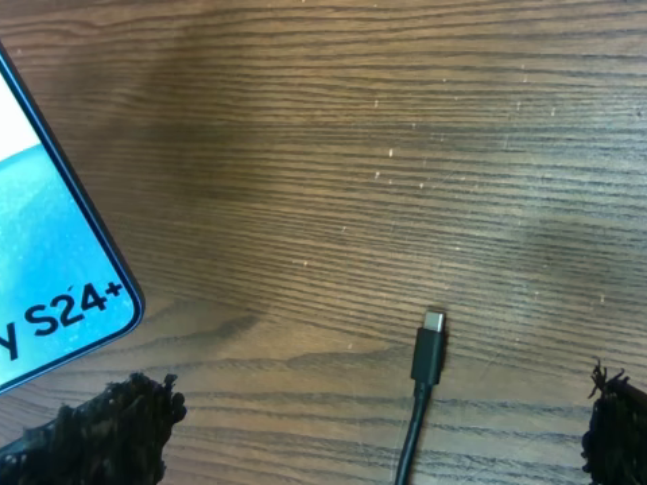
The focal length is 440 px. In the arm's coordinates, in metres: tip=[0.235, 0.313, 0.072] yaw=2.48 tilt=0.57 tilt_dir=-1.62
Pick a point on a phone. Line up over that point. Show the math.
Phone: at (49, 291)
Where the gripper would land: (458, 337)
Gap right in the picture ≈ -0.095 m
Gap up in the picture ≈ 0.021 m
Picture right, in the arm's axes = (cos(yaw), sin(yaw)) = (cos(2.48), sin(2.48)) = (-0.789, 0.614)
Picture up, in the arm's axes = (-sin(yaw), cos(yaw)) = (-0.614, -0.789)
Move = gap right × picture right + gap up × picture up = -0.095 × (-0.789, 0.614) + 0.021 × (-0.614, -0.789) = (0.062, -0.075) m
New position = tip + move = (0.235, 0.313) + (0.062, -0.075) = (0.297, 0.238) m
Length of the move = √(0.062² + (-0.075)²) = 0.097 m
Lined up to begin with (within 0.02 m)? 0.097 ≥ 0.02, so no
